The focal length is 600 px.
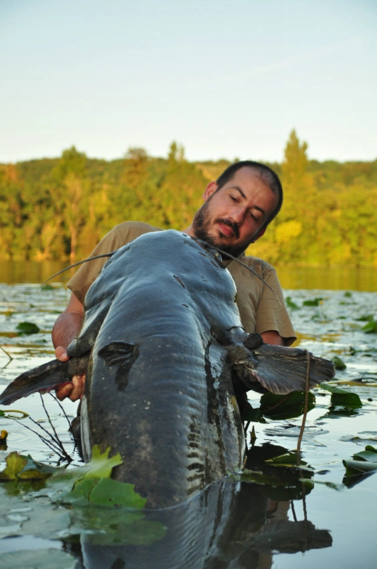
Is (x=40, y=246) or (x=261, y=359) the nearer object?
(x=261, y=359)

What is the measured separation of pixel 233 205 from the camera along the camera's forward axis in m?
3.61

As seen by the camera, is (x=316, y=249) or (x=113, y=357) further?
(x=316, y=249)

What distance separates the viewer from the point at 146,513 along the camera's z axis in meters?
1.49

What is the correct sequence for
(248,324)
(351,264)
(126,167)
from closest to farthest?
(248,324) → (351,264) → (126,167)

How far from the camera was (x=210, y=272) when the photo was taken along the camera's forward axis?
217cm

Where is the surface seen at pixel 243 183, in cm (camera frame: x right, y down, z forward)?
(34, -62, 366)

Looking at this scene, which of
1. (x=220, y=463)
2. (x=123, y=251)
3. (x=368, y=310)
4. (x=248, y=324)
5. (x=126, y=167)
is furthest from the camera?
(x=126, y=167)

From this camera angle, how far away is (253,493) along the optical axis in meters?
1.89

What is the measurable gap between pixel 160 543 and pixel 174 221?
54.2 meters

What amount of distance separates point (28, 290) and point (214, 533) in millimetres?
13347

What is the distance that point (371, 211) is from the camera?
5009 centimetres

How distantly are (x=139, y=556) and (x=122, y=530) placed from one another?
0.09 m

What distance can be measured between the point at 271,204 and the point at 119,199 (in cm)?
5228

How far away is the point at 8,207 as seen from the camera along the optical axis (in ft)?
171

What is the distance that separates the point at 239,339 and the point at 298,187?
69.7 meters

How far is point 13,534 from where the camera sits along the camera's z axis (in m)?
1.40

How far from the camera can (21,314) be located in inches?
351

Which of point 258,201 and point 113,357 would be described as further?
point 258,201

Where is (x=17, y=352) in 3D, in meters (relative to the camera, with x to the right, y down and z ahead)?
(-1.51, 0.60, 5.29)

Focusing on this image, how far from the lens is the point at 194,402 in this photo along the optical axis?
168 centimetres

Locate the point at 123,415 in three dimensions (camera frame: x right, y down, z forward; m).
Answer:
(-0.18, 0.35, 1.63)

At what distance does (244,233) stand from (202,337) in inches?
70.6
